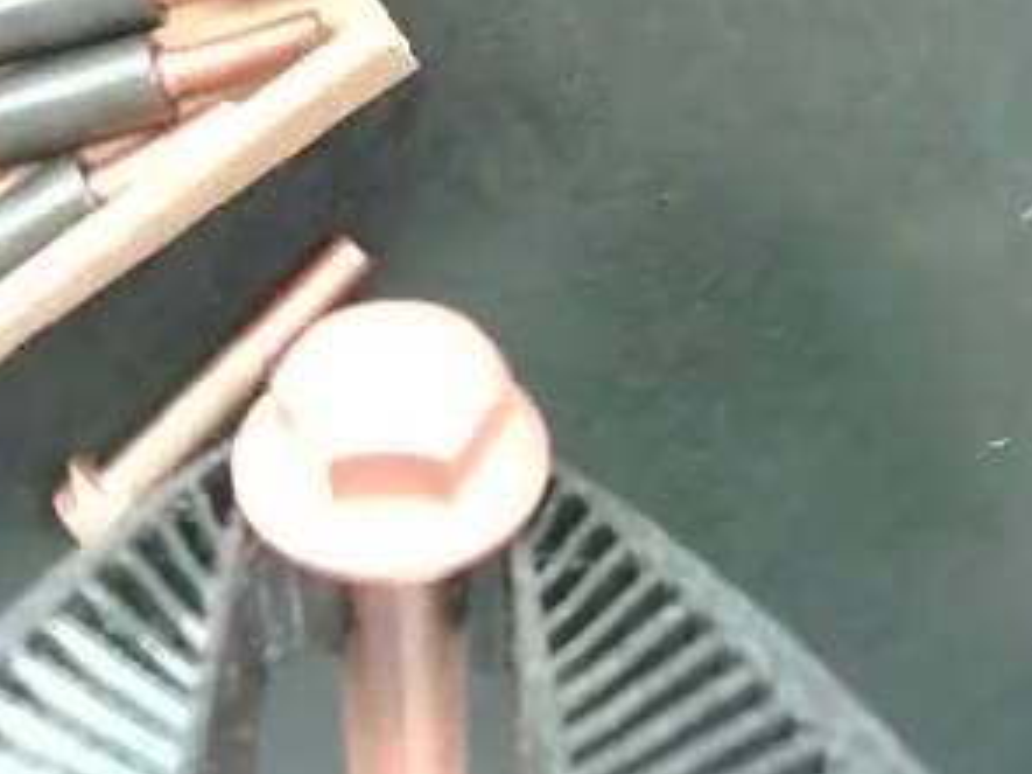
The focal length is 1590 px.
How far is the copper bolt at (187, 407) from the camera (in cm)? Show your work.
Physical size ~ 7.8 cm
Opposite edges: (60, 521), (363, 251)
Size in pixels = sqrt((363 - 60)**2 + (521 - 251)**2) = 406 px
Depth = focal length * physical size / size in pixels = 1590 * 7.8 / 406 = 30.5 cm
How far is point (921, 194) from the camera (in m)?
0.305
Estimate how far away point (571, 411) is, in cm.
30.5
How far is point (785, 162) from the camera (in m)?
0.306
